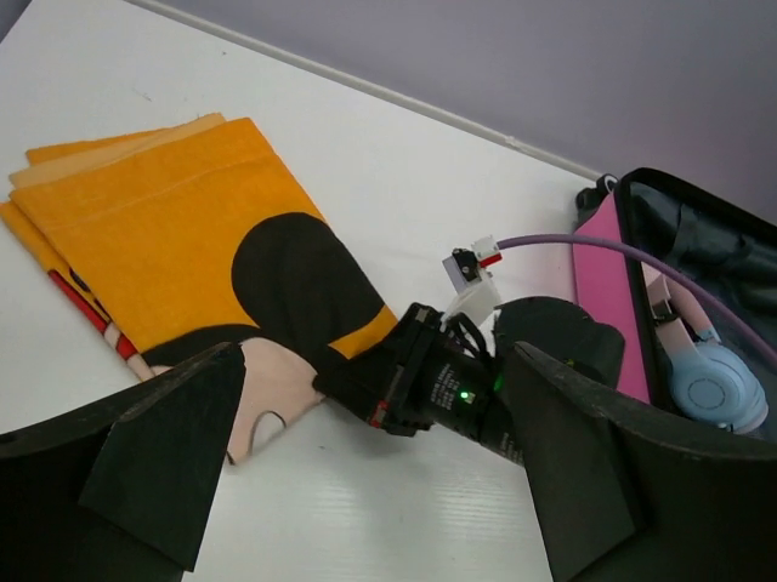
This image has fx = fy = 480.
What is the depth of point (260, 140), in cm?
49.4
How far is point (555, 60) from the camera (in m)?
0.606
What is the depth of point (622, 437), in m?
0.076
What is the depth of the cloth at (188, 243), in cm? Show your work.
True span ≈ 31.6 cm
Opposite edges: (101, 140), (319, 399)
Apparent span = √((319 - 101)² + (399 - 140)²) = 339 px
Distance from the camera = focal length · true span / apparent span = 480 · 31.6 / 339 = 44.7 cm
